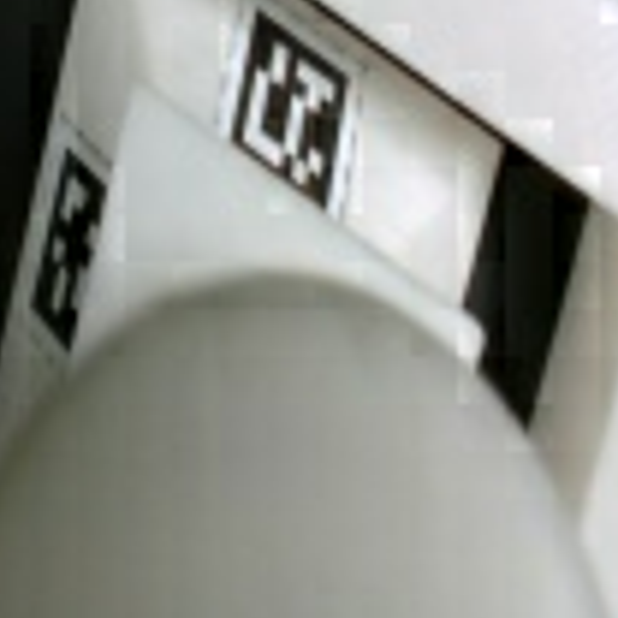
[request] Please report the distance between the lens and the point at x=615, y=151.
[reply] It's roughly 17.1 cm from the lens.
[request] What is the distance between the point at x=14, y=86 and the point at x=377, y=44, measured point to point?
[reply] It comes to 7.5 cm.
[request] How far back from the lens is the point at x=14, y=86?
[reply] Approximately 18.6 cm.
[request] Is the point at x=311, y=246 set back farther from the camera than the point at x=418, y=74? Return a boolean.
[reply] false
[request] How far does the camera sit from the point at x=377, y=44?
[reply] Its depth is about 16.5 cm.
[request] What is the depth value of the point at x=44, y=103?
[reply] Roughly 18.7 cm.
